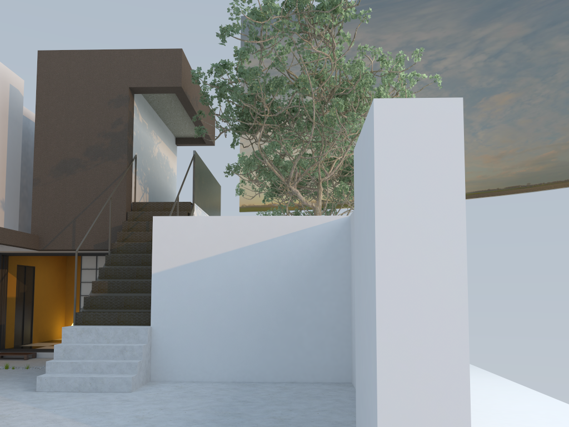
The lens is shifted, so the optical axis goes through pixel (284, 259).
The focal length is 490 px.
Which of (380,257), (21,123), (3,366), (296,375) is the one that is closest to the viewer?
(380,257)

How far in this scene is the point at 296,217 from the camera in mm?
6715

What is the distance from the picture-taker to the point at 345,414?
15.8ft

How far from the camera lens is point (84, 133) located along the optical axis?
9.09 metres

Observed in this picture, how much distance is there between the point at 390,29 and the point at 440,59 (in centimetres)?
256

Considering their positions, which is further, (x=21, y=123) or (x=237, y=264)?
(x=21, y=123)

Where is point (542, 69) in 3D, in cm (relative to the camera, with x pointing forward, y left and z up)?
(1711, -900, 663)

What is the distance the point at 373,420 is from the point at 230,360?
162 inches

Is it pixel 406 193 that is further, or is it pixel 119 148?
pixel 119 148

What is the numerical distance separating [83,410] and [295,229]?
3.40 metres

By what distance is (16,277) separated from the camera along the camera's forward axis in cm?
1024

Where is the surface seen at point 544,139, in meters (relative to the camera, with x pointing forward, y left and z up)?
(16.94, -8.99, 4.14)

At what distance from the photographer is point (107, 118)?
9.10m

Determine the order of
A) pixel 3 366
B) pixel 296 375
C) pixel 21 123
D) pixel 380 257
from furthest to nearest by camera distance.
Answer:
pixel 21 123 > pixel 3 366 > pixel 296 375 > pixel 380 257

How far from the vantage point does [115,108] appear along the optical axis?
9109mm

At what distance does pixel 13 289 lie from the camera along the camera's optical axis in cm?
1014

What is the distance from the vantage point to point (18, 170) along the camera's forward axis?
10.3 metres

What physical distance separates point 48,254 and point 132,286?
11.0 ft

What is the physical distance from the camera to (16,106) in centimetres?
1024

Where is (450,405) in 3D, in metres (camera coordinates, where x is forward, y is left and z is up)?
(2.56, -0.87, -0.76)

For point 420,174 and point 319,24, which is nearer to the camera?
point 420,174

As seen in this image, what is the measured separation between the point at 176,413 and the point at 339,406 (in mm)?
1671

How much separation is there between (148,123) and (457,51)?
13872 millimetres
